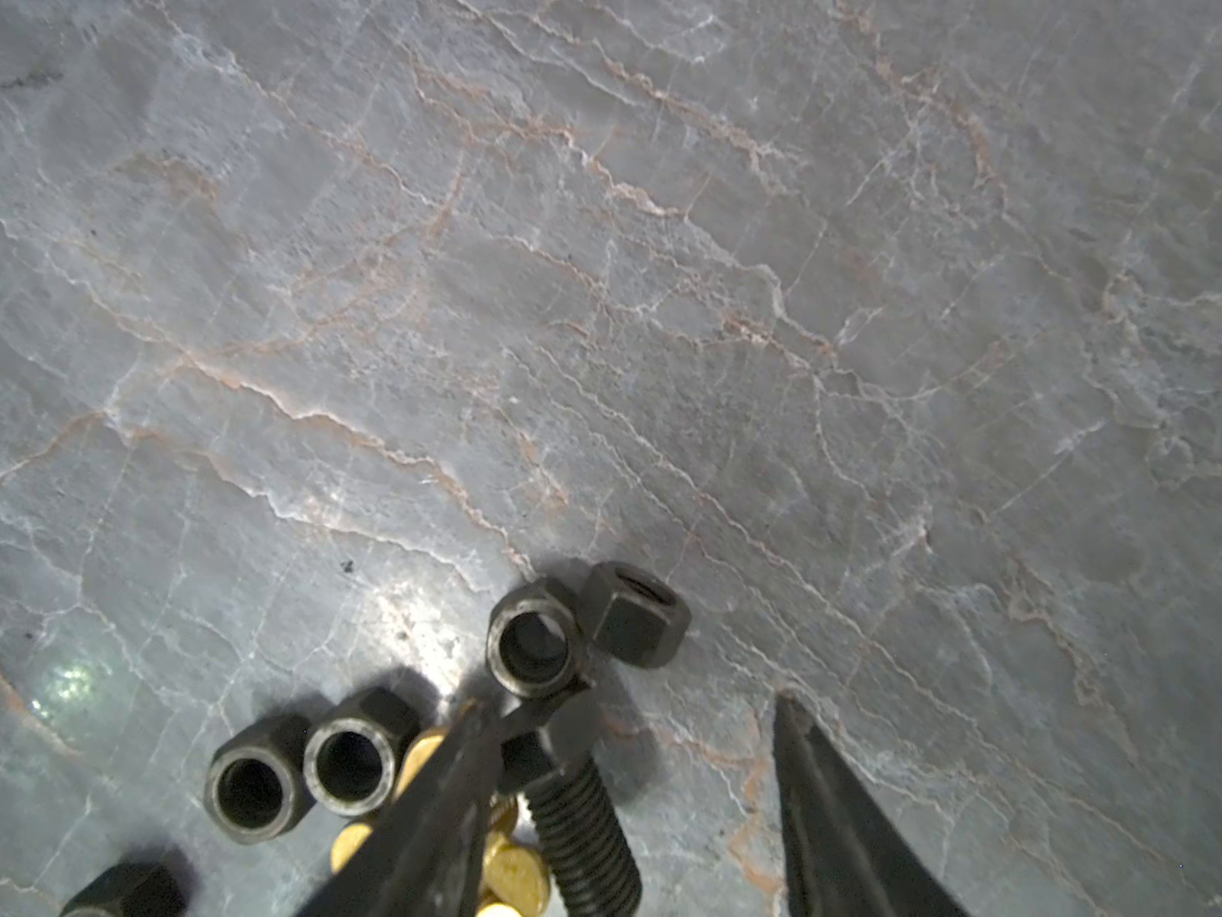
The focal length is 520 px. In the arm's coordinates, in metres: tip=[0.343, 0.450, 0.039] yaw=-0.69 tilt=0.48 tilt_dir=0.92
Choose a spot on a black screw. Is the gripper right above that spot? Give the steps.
Black screw: at (586, 826)
Where the gripper would land: (646, 684)
Error right in the picture: about -0.013 m
Error up in the picture: about -0.021 m
Picture right, in the arm's axes = (cos(yaw), sin(yaw)) = (cos(-0.69), sin(-0.69)) = (0.771, -0.637)
Picture up, in the arm's axes = (-sin(yaw), cos(yaw)) = (0.637, 0.771)
Move = error right * picture right + error up * picture up = -0.013 * (0.771, -0.637) + (-0.021) * (0.637, 0.771) = (-0.023, -0.008) m
Target = tip + move = (0.343, 0.450) + (-0.023, -0.008) = (0.320, 0.442) m
Length of the move = sqrt((-0.023)^2 + (-0.008)^2) = 0.024 m
Lined up (within 0.02 m)? 0.024 >= 0.02, so no
